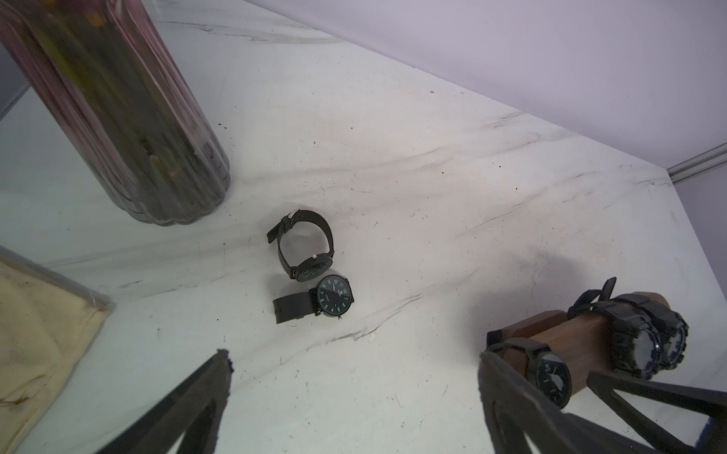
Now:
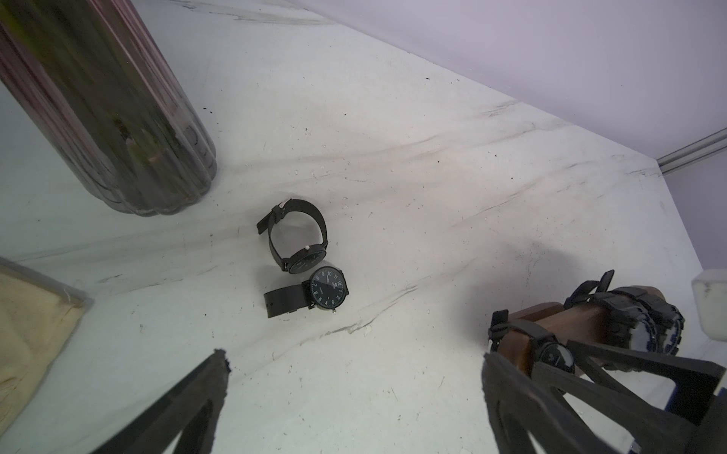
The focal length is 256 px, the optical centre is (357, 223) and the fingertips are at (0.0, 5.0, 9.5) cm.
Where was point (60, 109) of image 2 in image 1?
[95, 130]
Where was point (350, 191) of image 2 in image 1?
[356, 201]
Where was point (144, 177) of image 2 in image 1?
[164, 190]
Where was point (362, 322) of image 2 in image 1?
[367, 329]
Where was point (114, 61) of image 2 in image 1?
[143, 89]
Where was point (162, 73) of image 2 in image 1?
[184, 96]
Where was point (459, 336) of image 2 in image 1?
[462, 345]
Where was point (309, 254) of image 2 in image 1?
[316, 262]
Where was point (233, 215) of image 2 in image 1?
[245, 225]
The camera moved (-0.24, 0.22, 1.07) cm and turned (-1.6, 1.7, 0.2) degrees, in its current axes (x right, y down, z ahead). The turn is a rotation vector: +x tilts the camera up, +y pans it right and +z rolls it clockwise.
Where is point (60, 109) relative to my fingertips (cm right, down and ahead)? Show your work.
In image 1: (95, 130)
Lens distortion: small
With the camera's turn undone = (95, 130) rotated by (1.6, -1.7, -0.2) degrees = (76, 120)
Disparity in x = 76 - 60 = 16 px
Pixels from centre = 76 - 357 = -281 px
Depth = (focal length * move right - pixels from centre * move ahead) / disparity = (256 * (-0.24) - (-281) * 1.07) / 16 = (-61.44 - (-300.67)) / 16 = 239.23 / 16 = 15.0 cm
Right of the camera ~ -17.5 cm
Down from the camera ~ -6.3 cm
From the fingertips = (right, down, depth) - fingertips = (-17.5, -6.3, 15.0) - (0.0, 5.0, 9.5) = (-17.5, -11.3, 5.5) cm
Between the fingers? no
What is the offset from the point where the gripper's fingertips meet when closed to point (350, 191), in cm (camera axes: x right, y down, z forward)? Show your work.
In image 1: (356, 201)
Lens distortion: small
With the camera's turn undone = (356, 201) rotated by (1.6, -1.7, -0.2) degrees = (348, 194)
Disparity in y = 194 - 191 = 3 px, too small to triangulate
Depth ~ 31.7 cm
Right of the camera ~ -0.9 cm
Down from the camera ~ -3.8 cm
From the fingertips = (right, down, depth) - fingertips = (-0.9, -3.8, 31.7) - (0.0, 5.0, 9.5) = (-0.9, -8.8, 22.2) cm
Between the fingers? no
